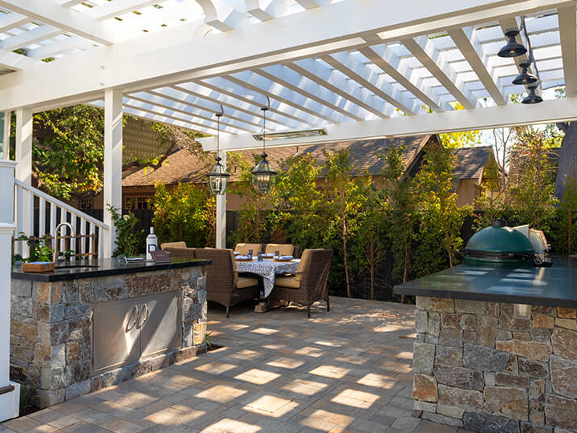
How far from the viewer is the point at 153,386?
382 cm

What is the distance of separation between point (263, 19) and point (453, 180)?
4.74 metres

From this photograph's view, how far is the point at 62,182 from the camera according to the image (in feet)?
31.5

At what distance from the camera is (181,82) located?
519 cm

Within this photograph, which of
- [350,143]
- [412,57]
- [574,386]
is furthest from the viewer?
[350,143]

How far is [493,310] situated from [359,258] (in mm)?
5494

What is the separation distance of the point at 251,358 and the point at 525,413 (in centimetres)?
248

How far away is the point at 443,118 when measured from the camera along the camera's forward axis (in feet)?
22.4

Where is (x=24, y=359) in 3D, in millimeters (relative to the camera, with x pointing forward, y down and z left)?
(3571, 1036, 1910)

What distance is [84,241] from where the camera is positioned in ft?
19.5

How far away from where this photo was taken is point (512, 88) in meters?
6.63

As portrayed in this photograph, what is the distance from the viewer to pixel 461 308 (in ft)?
10.2

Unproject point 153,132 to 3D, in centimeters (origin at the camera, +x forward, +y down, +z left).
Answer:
(1459, -251, 402)

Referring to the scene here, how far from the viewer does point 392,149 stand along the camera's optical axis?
8.22 meters

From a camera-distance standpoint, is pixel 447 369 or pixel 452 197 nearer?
pixel 447 369

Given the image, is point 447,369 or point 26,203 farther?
point 26,203

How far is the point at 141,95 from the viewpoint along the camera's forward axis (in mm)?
6868

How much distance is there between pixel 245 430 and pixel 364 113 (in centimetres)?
551

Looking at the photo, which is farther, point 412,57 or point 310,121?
point 310,121

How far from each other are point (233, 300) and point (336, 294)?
110 inches

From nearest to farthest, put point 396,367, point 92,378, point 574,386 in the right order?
point 574,386 < point 92,378 < point 396,367

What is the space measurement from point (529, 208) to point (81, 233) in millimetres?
6169

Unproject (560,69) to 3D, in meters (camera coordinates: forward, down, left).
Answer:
(5.69, -1.73, -3.21)
